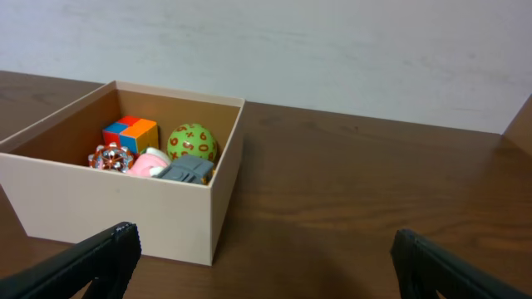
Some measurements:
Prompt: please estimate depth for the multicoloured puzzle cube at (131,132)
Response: Approximately 34.5 centimeters.

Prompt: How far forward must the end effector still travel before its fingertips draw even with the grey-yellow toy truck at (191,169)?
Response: Approximately 16.1 centimeters.

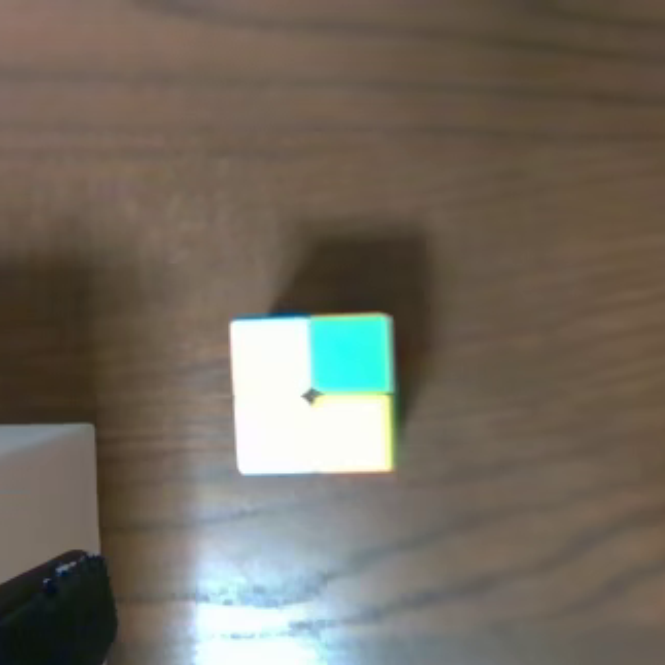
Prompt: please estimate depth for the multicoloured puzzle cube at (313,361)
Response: Approximately 21.2 centimeters.

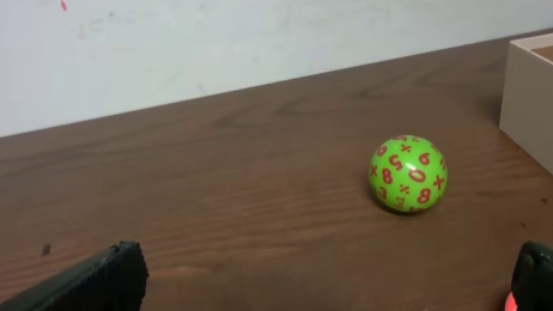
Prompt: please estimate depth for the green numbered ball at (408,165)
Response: Approximately 30.9 centimeters.

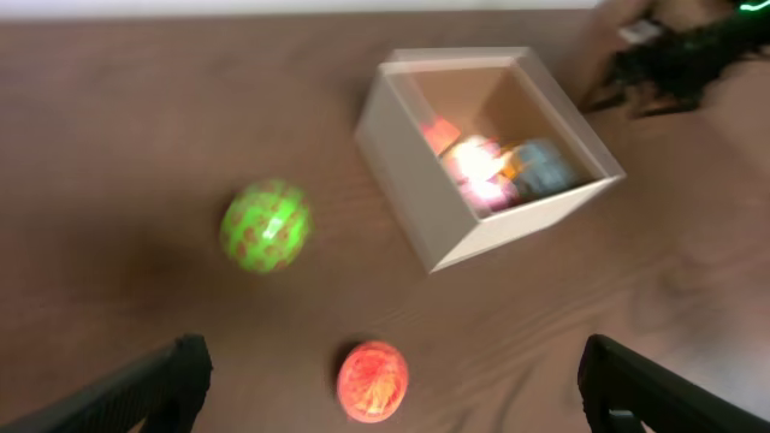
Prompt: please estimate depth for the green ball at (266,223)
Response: Approximately 29.2 centimeters.

